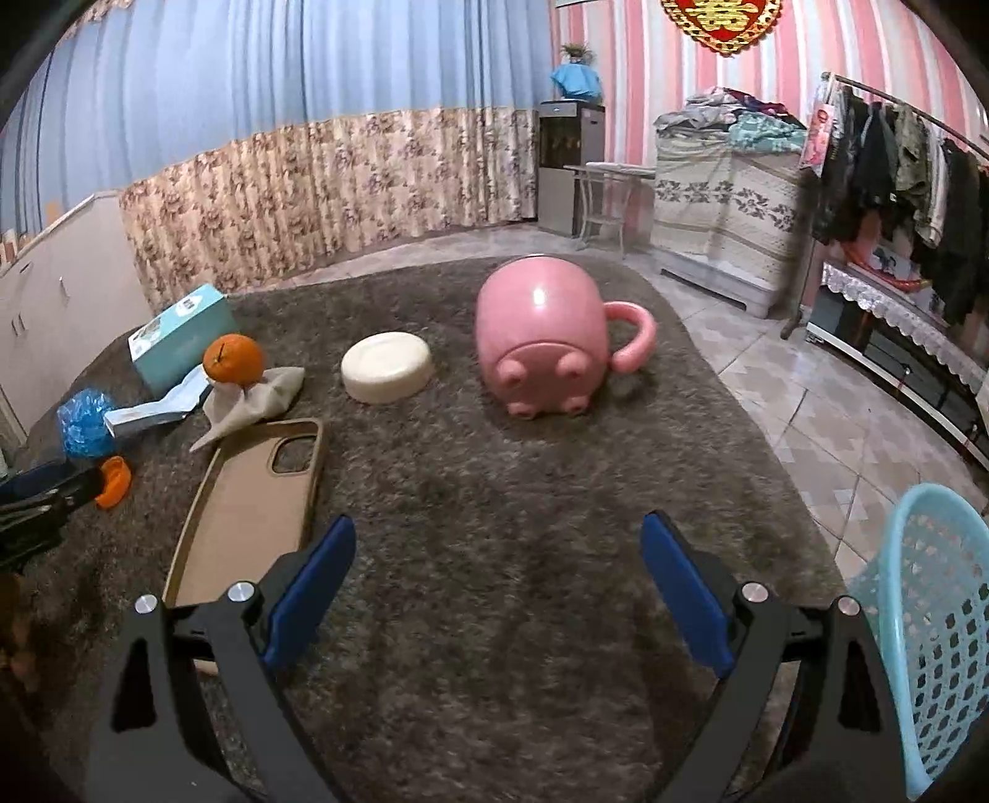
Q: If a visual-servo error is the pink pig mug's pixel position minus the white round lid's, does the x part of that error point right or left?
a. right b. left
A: a.
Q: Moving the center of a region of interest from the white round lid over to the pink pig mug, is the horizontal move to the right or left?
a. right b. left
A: a.
